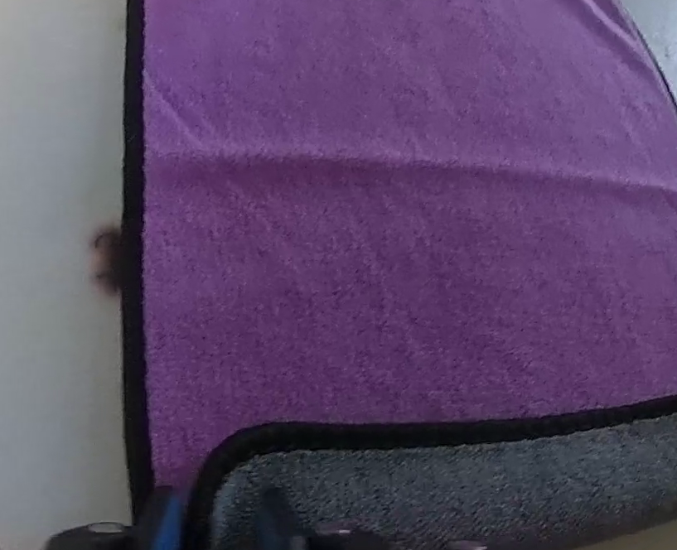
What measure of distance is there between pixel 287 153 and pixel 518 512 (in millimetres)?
144

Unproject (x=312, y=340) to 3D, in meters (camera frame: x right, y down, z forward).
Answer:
(-0.008, 0.020, 0.195)

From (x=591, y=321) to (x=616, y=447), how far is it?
5.3cm

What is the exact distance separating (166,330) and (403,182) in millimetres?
103

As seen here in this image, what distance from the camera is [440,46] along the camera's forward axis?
0.27 m

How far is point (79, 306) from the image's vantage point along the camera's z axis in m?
0.18

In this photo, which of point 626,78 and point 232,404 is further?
point 626,78

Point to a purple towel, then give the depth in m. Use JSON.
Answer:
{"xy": [421, 151], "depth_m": 0.238}

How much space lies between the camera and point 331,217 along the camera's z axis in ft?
0.70

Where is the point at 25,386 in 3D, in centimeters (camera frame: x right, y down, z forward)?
(-9.4, 3.2, 16.7)

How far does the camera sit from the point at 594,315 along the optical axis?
0.764 ft

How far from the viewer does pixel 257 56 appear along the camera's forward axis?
0.24 meters

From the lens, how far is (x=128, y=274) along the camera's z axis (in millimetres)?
189

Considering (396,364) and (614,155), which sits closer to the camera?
(396,364)

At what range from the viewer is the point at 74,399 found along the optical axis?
170mm

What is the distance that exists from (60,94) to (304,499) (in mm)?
170

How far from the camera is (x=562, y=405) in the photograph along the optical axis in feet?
0.70

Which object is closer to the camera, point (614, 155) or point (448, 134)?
point (448, 134)
